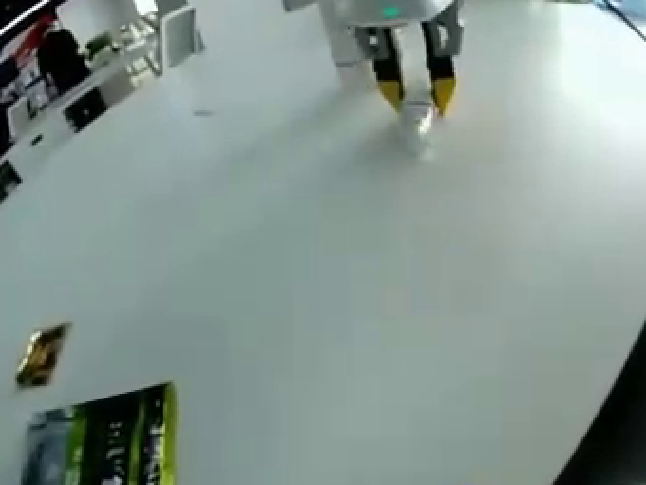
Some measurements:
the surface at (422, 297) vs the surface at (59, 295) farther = surface at (59, 295)
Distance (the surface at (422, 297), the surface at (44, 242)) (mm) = 506
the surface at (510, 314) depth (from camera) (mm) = 187
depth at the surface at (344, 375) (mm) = 190
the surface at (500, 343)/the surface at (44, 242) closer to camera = surface at (500, 343)
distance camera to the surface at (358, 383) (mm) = 185
